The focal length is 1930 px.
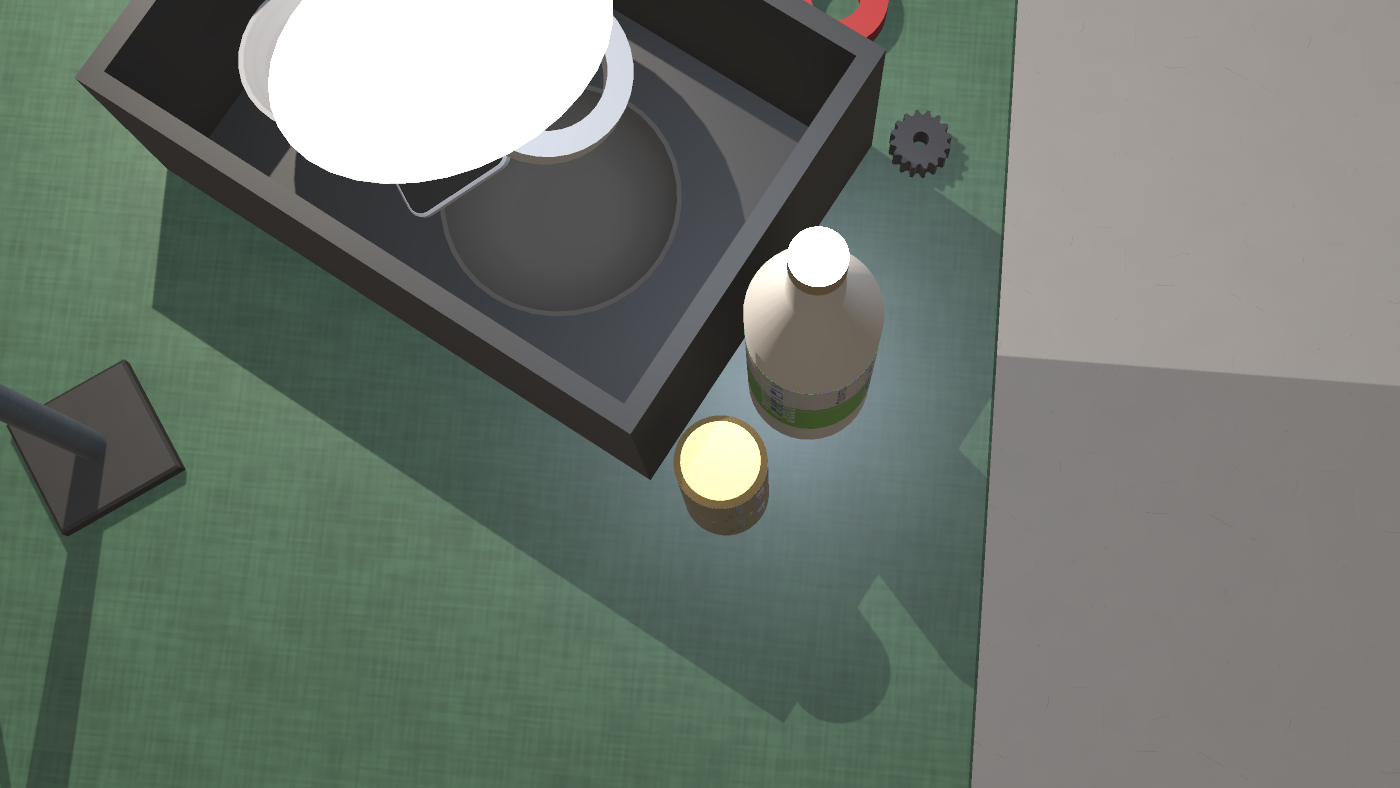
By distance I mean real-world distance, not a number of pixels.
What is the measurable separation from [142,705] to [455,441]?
252 mm

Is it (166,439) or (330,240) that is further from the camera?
(166,439)

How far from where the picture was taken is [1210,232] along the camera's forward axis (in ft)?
7.078

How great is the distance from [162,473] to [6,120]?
0.268 m

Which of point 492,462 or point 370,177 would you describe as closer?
point 370,177

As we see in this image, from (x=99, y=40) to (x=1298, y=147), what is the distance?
1394 mm

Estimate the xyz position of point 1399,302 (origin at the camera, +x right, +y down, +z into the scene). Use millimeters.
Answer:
(773, -101, 2134)

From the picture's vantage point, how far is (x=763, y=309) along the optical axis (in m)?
1.013

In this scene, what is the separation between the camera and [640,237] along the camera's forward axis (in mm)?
1227

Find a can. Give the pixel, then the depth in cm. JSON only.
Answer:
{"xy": [722, 474], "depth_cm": 107.5}

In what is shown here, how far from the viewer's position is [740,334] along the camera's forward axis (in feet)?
3.944

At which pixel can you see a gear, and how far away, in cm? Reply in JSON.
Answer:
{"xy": [924, 134], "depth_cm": 123.1}

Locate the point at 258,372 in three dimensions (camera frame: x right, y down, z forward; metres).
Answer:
(-0.283, -0.014, 1.235)

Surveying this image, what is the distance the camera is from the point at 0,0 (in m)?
1.291

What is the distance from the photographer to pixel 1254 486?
6.894ft

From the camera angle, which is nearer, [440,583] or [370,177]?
[370,177]

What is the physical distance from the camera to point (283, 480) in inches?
48.07

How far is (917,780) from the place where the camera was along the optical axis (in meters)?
1.170

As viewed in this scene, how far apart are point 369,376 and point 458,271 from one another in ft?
0.289
